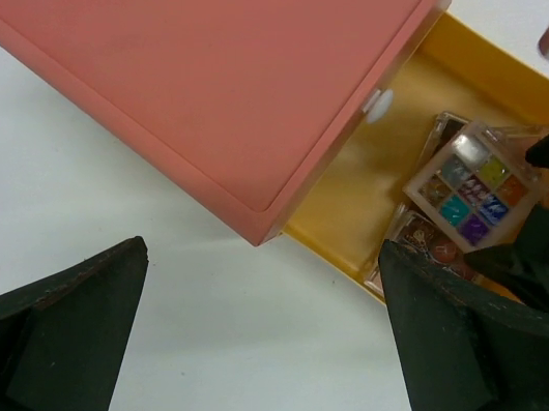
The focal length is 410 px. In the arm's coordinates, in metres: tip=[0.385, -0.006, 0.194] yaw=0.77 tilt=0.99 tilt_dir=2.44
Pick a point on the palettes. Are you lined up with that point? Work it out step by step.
Palettes: pixel (473, 189)
Spot straight below the gripper: (302, 245)
Gap right in the image ≈ 0.122 m
Gap up in the image ≈ 0.039 m
Image right, in the arm's axes = (cos(yaw), sin(yaw)) = (cos(0.77), sin(0.77)) = (0.718, 0.696)
Image up, in the arm's axes = (-sin(yaw), cos(yaw)) = (-0.696, 0.718)
Move = gap right × image right + gap up × image up = 0.122 × (0.718, 0.696) + 0.039 × (-0.696, 0.718) = (0.060, 0.113) m
Goal = tip + move = (0.385, -0.006) + (0.060, 0.113) = (0.445, 0.107) m
Distance to move = √(0.060² + 0.113²) = 0.128 m
Lined up (within 0.02 m)? 0.128 ≥ 0.02, so no
